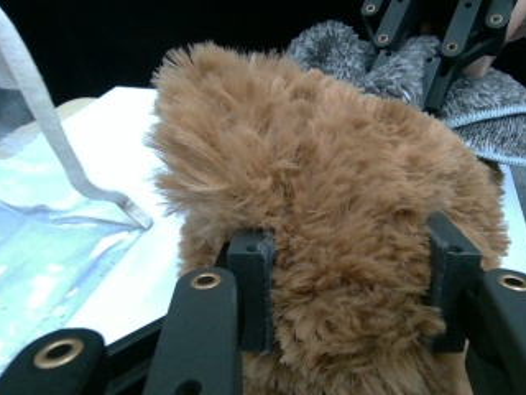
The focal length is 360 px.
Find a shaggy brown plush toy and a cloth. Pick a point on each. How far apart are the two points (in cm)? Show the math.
Shaggy brown plush toy: pixel (304, 160), depth ≈ 9.2 cm
Cloth: pixel (493, 111), depth ≈ 18.0 cm
Difference across the image ≈ 10.2 cm
Depth difference = 18.0 − 9.2 = 8.8 cm
Distance = √(difference across the image² + depth difference²) = √(10.2² + 8.8²) = 13.5 cm
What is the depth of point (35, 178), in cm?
33.6
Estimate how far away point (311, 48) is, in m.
0.195
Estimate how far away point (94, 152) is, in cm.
37.7
